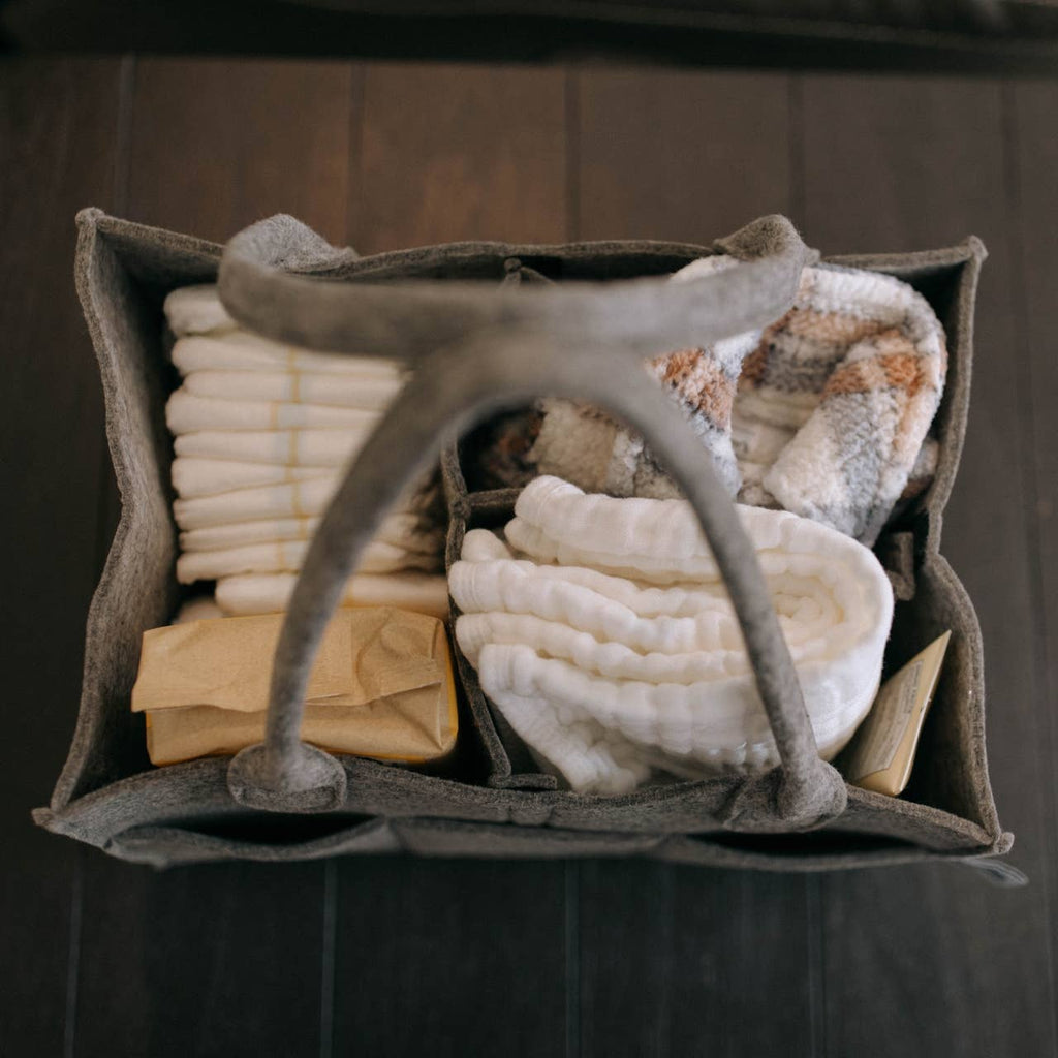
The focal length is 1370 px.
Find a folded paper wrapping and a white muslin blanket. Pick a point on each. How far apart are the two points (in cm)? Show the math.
Folded paper wrapping: at (342, 699), depth ≈ 54.6 cm
White muslin blanket: at (658, 632), depth ≈ 52.0 cm
Difference across the image ≈ 12.7 cm
Depth difference = 54.6 - 52.0 = 2.6 cm
Straight-line distance = √(difference across the image² + depth difference²) = √(12.7² + 2.6²) = 13.0 cm
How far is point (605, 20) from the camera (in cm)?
81.5
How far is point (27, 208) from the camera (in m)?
0.78
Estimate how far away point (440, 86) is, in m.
0.79
